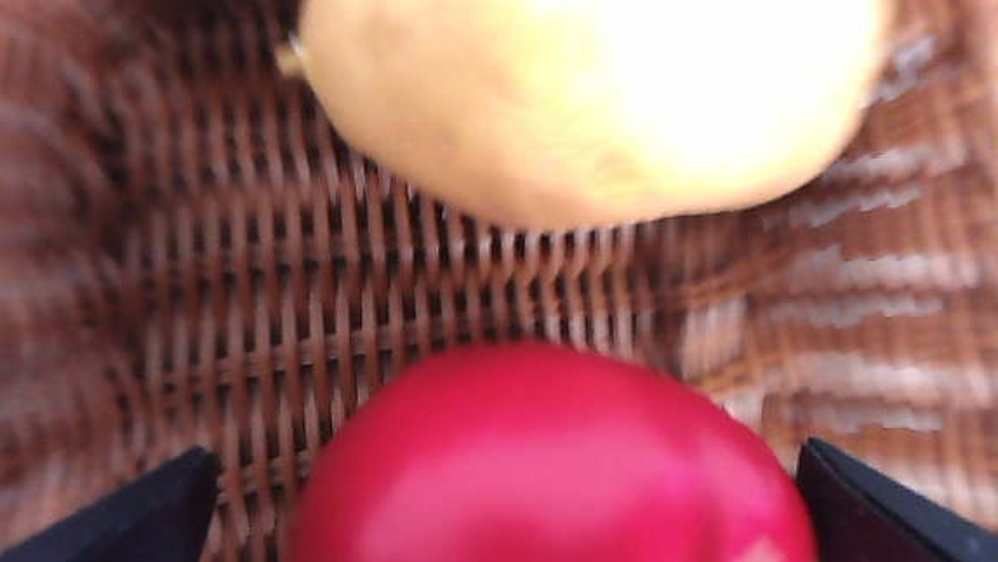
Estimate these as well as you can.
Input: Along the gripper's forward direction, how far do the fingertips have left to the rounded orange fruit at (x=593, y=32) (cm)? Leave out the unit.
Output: 0.9
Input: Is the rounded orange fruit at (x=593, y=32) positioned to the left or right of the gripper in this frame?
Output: right
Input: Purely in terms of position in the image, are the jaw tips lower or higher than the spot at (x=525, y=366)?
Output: Lower
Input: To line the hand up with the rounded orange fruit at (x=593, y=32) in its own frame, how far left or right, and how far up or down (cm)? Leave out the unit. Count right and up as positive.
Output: (1.0, 6.4)
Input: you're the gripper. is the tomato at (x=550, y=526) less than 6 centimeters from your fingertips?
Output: Yes
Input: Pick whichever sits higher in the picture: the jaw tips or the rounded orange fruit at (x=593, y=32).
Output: The rounded orange fruit at (x=593, y=32)
